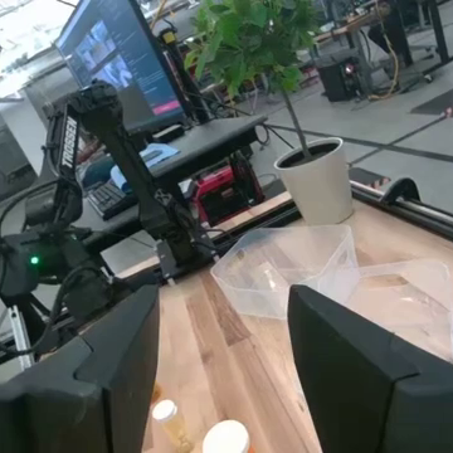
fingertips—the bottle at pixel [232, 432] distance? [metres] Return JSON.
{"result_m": 0.327}
